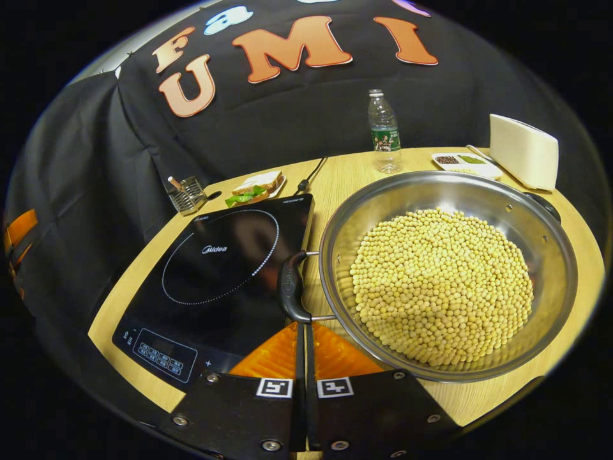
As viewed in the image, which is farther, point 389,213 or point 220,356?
point 389,213

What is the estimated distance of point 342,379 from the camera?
0.063 meters

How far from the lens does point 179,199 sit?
0.499 metres

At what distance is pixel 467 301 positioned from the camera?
145 millimetres

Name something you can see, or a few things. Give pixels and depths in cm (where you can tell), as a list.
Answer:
- white box-shaped appliance (522, 149)
- steel pot (557, 281)
- black induction cooktop (219, 261): 23.9 cm
- plate (280, 185): 48.4 cm
- cable (311, 172)
- wooden table (340, 178): 49.1 cm

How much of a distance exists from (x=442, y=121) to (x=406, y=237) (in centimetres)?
66.5

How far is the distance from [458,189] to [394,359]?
0.270 metres

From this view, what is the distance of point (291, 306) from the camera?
13.9 cm

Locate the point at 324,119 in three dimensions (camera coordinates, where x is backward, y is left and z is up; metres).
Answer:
(-0.624, -0.066, 0.444)

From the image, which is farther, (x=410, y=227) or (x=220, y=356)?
(x=410, y=227)

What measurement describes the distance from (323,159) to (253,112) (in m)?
0.352

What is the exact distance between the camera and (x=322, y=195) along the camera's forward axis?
43.6 centimetres

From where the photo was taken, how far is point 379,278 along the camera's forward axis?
0.205 meters

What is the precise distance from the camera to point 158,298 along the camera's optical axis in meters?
0.205

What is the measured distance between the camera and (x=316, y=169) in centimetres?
54.6

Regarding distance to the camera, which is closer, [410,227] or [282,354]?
[282,354]

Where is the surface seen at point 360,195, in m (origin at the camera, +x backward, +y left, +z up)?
(-0.251, -0.069, 0.049)

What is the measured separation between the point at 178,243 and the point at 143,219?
0.823 m
